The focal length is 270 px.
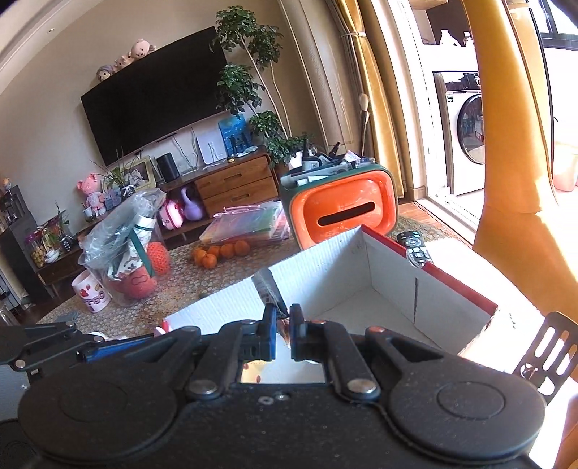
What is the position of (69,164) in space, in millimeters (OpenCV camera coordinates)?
(-1919, -735, 1754)

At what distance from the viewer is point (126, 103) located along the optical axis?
1573 mm

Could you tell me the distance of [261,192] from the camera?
1775 mm

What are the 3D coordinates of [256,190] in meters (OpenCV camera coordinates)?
(-0.183, -0.371, 1.765)

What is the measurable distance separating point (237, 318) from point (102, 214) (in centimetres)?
223.9

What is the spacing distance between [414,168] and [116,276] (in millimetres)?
1585

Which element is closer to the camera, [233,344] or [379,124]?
[233,344]

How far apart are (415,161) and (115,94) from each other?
2181mm

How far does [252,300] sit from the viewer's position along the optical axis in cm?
32.3

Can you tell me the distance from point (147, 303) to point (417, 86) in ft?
5.22

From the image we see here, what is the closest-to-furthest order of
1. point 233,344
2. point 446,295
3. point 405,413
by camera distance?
point 405,413 < point 233,344 < point 446,295

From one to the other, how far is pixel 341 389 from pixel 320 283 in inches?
11.71

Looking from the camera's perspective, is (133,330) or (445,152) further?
(445,152)

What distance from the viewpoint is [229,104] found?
1.57m

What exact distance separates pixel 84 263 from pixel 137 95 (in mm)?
1690

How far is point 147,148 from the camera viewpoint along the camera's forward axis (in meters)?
1.85

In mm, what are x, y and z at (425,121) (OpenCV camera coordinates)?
(814, -723, 1275)

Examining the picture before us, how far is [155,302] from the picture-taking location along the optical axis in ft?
1.75

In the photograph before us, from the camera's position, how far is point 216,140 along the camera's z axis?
1905 mm

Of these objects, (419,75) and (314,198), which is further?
(419,75)

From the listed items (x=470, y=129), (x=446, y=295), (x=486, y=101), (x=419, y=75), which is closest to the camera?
(x=446, y=295)

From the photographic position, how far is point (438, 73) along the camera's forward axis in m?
1.14

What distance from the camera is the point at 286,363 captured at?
31.8 centimetres
